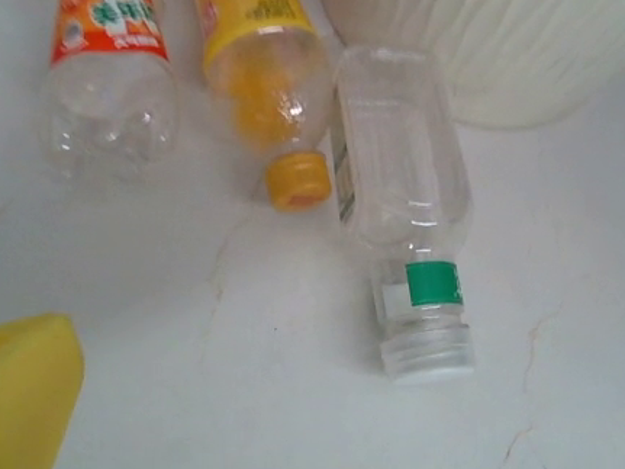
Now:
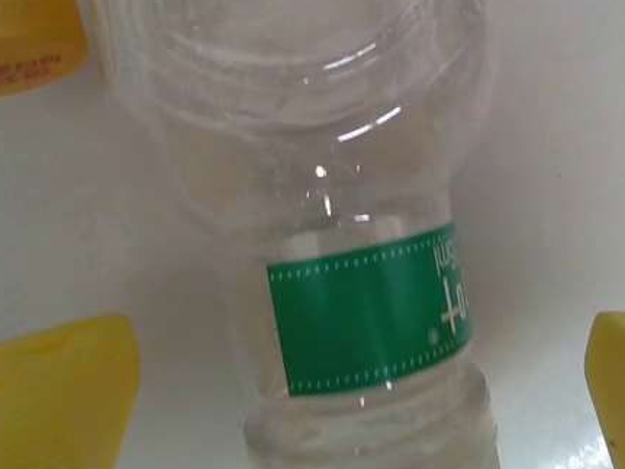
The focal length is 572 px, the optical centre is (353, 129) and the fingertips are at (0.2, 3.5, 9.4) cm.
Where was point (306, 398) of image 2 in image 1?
[418, 306]
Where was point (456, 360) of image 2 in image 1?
[461, 306]
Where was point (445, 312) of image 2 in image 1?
[457, 289]
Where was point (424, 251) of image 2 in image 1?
[450, 268]
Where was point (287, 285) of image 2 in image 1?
[413, 269]
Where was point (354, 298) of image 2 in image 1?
[433, 275]
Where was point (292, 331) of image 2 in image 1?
[414, 284]
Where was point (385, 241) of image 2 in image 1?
[440, 260]
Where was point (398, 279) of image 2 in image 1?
[444, 273]
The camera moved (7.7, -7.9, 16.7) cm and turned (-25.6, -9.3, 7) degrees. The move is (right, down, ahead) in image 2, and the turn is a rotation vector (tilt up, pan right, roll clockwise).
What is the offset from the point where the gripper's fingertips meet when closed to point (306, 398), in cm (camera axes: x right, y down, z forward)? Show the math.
Same point in image 1: (418, 306)
Lens distortion: small
With the camera's turn undone = (418, 306) rotated by (25.6, 9.3, -7) degrees = (518, 31)
Disparity in y = 31 - 398 = -367 px
Pixels from centre = 31 - 129 = -98 px
Depth = (focal length * move down - pixels from centre * move ahead) / disparity = (572 * (-7.9) - (-98) * 16.7) / (-367) = (-4518.8 - (-1636.6)) / (-367) = -2882.2 / (-367) = 7.9 cm
Right of the camera = (x - centre x) * depth / focal length = (306 - 353) * 7.9 / 572 = -0.6 cm
Down from the camera = (y - centre y) * depth / focal length = (398 - 129) * 7.9 / 572 = 3.7 cm
Offset = (right, down, depth) - fingertips = (-0.6, 3.7, 7.9) - (0.2, 3.5, 9.4) = (-0.8, 0.2, -1.5) cm
Between the fingers? yes
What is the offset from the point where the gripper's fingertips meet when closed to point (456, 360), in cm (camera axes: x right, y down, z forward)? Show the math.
Same point in image 1: (461, 306)
Lens distortion: small
With the camera's turn undone = (461, 306) rotated by (25.6, 9.3, -7) degrees = (563, 26)
Disparity in y = 26 - 360 = -334 px
Pixels from centre = 26 - 129 = -103 px
Depth = (focal length * move down - pixels from centre * move ahead) / disparity = (572 * (-7.9) - (-103) * 16.7) / (-334) = (-4518.8 - (-1720.1)) / (-334) = -2798.7 / (-334) = 8.4 cm
Right of the camera = (x - centre x) * depth / focal length = (456 - 353) * 8.4 / 572 = 1.5 cm
Down from the camera = (y - centre y) * depth / focal length = (360 - 129) * 8.4 / 572 = 3.4 cm
Offset = (right, down, depth) - fingertips = (1.5, 3.4, 8.4) - (0.2, 3.5, 9.4) = (1.3, -0.1, -1.0) cm
Between the fingers? yes
